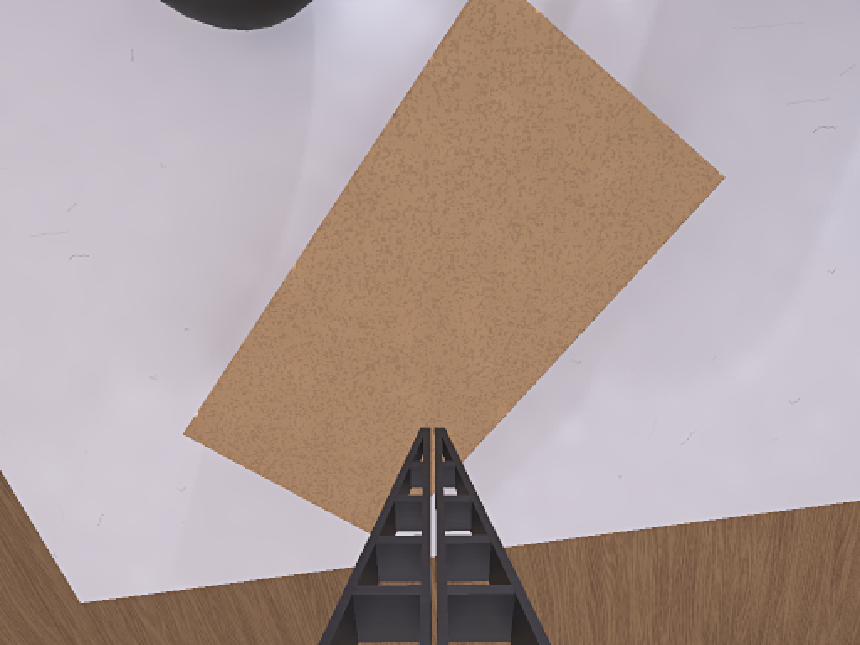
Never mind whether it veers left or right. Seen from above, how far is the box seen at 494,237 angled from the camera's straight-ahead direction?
37 degrees.
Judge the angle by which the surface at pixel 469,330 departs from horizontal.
0 degrees.
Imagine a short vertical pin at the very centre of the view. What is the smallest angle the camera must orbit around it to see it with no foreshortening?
66 degrees.
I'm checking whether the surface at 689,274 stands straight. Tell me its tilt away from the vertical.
90 degrees.
